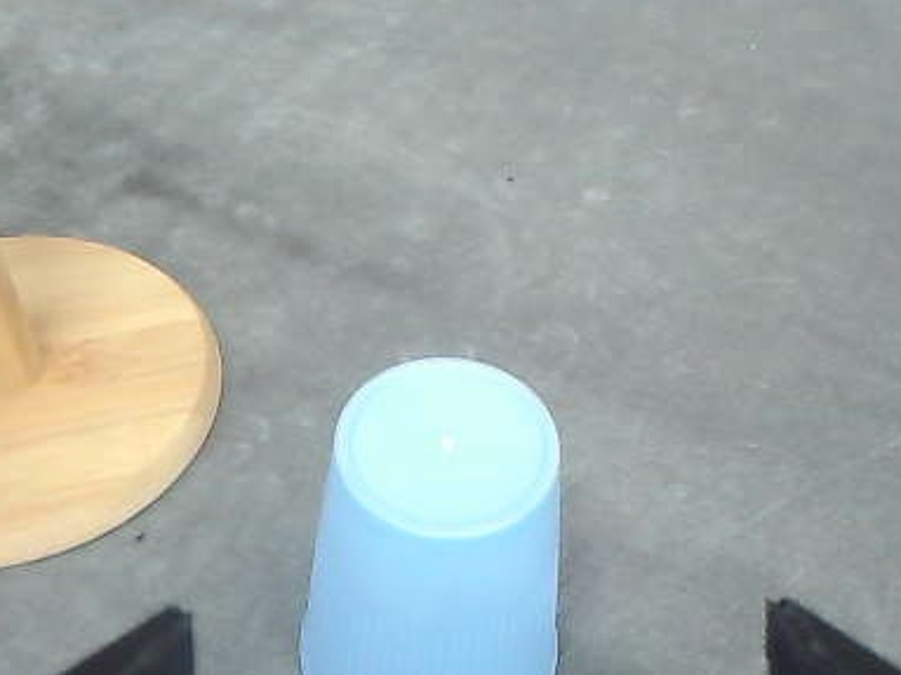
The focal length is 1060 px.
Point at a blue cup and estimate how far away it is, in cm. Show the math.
Pixel: (426, 640)
Edge pixels: (315, 559), (555, 564)
Size in pixels = sqrt((555 - 315)**2 + (564 - 559)**2) = 240 px
True size ~ 6.4 cm
Depth = focal length * true size / size in pixels = 1060 * 6.4 / 240 = 28.3 cm
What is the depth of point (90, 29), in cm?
54.8
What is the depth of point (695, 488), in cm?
39.5
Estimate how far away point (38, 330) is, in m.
0.399
